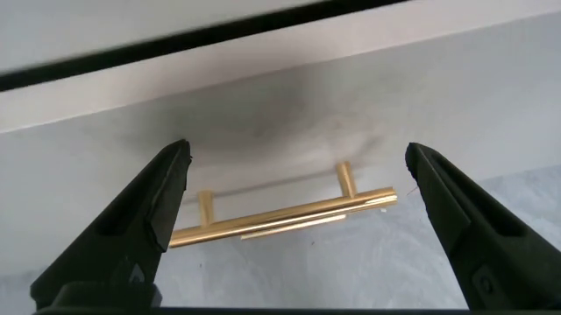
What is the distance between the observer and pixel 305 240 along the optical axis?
0.621 metres

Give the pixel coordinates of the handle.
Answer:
(285, 218)

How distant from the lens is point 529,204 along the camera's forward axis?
23.19 inches

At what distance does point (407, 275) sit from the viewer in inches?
22.33

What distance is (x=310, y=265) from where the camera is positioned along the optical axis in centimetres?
60.0

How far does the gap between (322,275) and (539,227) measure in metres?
0.449

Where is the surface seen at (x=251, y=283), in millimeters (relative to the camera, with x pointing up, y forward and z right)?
(-272, 607, -58)

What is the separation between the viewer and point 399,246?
0.588 meters

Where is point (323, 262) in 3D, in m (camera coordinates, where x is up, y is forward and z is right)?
(-0.224, 0.598, 0.095)

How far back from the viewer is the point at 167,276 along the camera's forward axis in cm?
63.9

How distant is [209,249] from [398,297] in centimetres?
40.8

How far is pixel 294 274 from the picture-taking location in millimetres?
599

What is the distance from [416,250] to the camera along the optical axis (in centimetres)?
58.1

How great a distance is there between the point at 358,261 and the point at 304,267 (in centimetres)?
11.3

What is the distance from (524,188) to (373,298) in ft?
1.306
